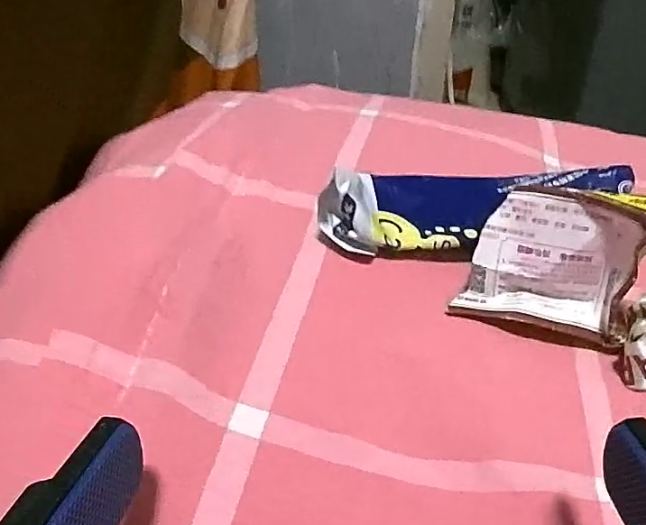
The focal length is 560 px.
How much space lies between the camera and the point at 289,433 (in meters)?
0.15

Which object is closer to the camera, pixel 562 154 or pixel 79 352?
pixel 79 352

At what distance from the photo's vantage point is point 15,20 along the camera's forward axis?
0.599ft

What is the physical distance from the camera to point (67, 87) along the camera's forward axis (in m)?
0.25

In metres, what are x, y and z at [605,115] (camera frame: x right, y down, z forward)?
(0.590, -0.314, 1.028)

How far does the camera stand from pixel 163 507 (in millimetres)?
125

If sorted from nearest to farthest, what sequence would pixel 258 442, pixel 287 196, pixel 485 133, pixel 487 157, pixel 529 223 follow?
pixel 258 442, pixel 529 223, pixel 287 196, pixel 487 157, pixel 485 133

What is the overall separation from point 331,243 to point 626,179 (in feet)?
0.45

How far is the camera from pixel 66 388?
0.14 meters

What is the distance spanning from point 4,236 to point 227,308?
0.12 metres

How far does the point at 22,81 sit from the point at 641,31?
109.7 centimetres

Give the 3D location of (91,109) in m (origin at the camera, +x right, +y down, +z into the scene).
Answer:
(-0.132, -0.086, 0.286)

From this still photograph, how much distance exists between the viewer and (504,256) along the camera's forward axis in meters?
0.19

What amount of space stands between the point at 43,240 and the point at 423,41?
1.867 feet

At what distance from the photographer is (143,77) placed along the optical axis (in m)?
0.35

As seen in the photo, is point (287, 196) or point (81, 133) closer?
point (287, 196)

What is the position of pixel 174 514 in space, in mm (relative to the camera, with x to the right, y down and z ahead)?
(-38, 62, 124)

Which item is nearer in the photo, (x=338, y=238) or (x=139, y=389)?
(x=139, y=389)

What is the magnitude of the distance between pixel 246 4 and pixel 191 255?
374 millimetres

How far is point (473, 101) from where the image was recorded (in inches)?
61.56

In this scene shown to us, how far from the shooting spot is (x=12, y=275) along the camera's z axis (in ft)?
0.62

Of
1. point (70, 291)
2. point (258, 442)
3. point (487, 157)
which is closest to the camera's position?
point (258, 442)

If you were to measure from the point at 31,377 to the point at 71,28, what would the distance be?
0.18 metres
